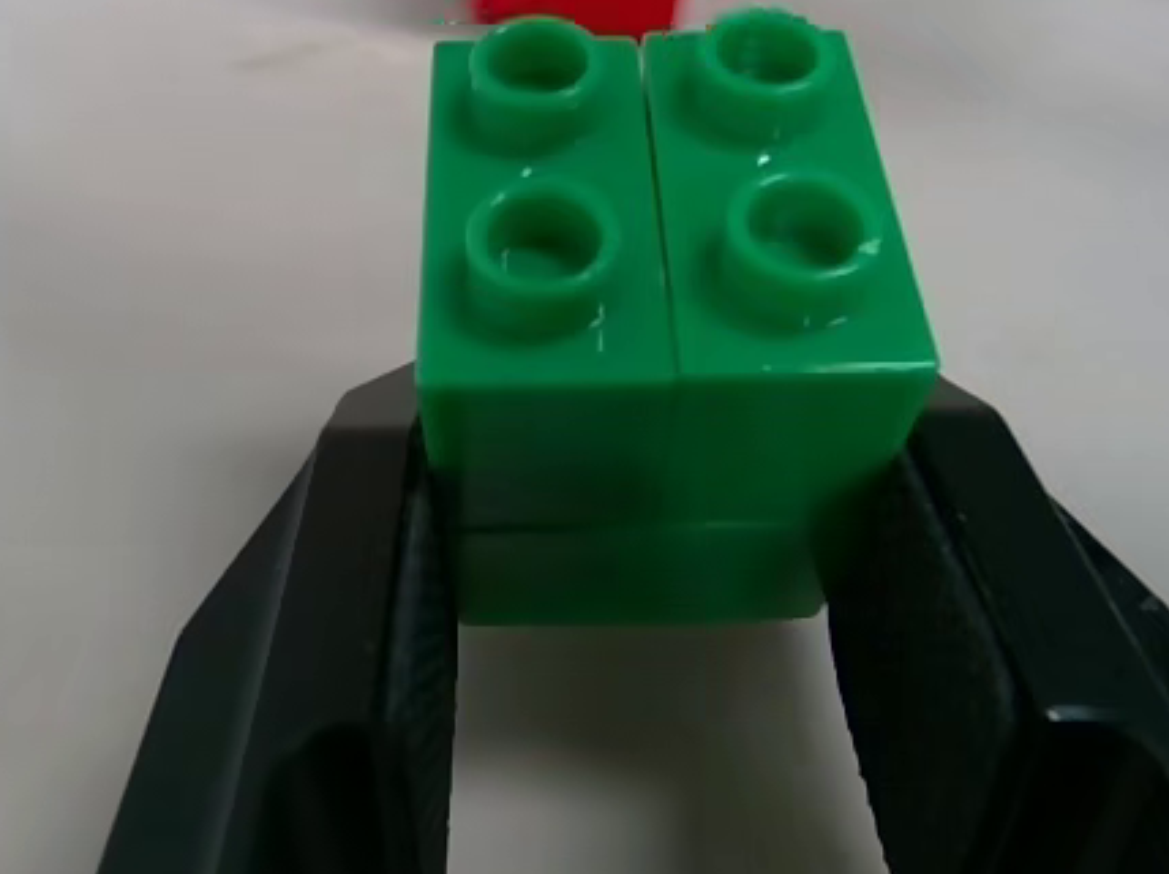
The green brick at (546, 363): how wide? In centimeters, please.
1.6 cm.
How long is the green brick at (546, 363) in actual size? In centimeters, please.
3.9 cm.
